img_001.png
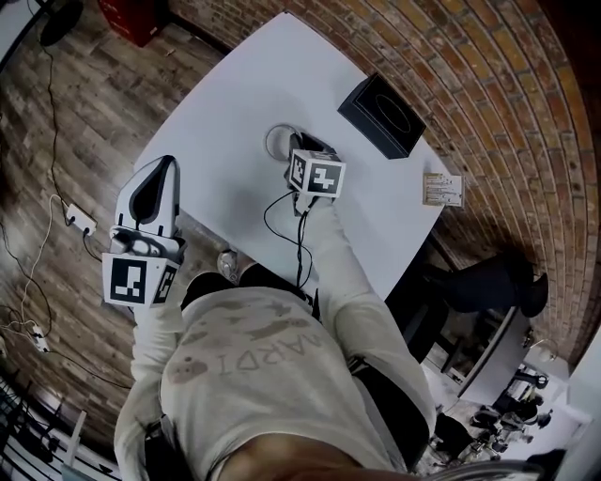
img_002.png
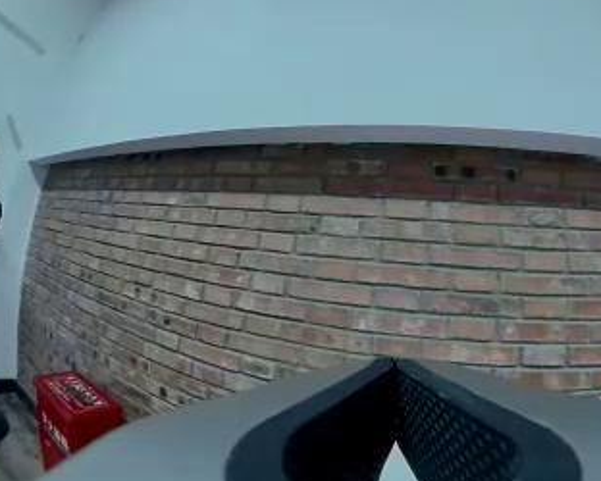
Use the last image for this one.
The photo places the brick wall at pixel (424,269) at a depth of 0.70 m.
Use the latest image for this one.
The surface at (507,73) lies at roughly 0.55 m from the camera.
